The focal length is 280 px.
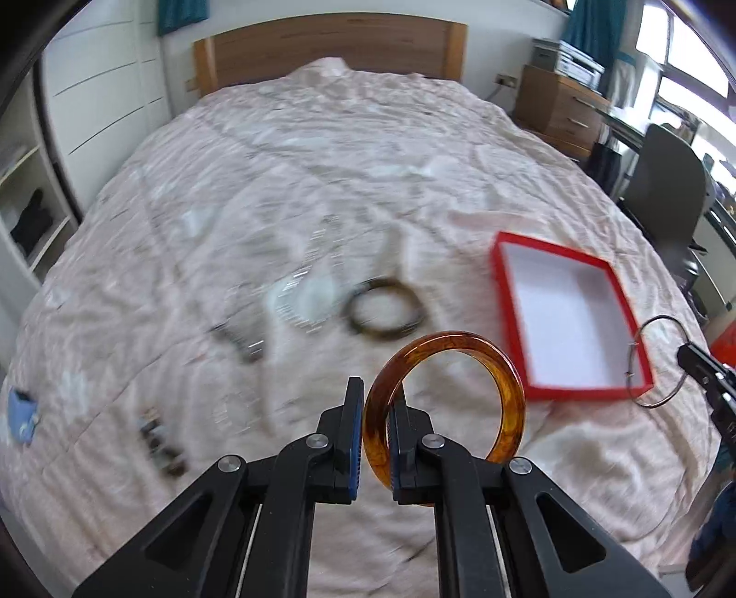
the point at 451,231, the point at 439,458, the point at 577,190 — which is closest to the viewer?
the point at 439,458

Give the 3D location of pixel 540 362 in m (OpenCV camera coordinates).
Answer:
(0.176, 0.052, 0.259)

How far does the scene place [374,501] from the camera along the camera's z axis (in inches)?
7.26

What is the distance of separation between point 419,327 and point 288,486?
0.224 metres

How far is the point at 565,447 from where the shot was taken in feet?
0.632

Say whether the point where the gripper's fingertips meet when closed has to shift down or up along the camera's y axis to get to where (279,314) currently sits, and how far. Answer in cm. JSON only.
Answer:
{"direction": "up", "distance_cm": 3.3}

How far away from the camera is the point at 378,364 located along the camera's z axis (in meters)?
0.249

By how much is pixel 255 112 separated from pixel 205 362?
944mm

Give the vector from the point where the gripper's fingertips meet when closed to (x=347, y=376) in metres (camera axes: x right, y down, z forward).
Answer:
(-0.023, 0.020, 0.110)

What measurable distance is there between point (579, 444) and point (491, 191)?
43.3 cm

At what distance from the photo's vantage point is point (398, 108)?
77.3cm

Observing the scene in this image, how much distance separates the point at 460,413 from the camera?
0.224m

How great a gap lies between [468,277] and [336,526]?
0.937ft

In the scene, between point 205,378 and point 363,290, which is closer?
point 205,378

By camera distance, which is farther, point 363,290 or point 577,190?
point 577,190

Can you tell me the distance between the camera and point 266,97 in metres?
0.839

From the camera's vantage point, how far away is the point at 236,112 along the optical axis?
2.495 ft

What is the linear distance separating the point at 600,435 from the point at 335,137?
0.734 m

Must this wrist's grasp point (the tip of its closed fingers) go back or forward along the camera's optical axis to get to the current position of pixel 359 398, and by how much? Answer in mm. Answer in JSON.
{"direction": "back", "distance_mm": 30}

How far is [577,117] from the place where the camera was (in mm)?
1064

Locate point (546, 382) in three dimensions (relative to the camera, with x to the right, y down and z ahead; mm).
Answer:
(177, 70, 246)

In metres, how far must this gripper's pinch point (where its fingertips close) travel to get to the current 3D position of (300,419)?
0.119

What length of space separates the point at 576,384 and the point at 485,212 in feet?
0.896

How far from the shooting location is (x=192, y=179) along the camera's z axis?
1.527 feet

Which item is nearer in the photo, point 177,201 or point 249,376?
point 249,376

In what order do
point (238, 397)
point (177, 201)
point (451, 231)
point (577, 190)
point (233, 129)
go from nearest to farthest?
point (238, 397) → point (451, 231) → point (177, 201) → point (577, 190) → point (233, 129)

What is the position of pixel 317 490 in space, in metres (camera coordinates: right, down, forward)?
(-0.016, 0.048, 0.065)
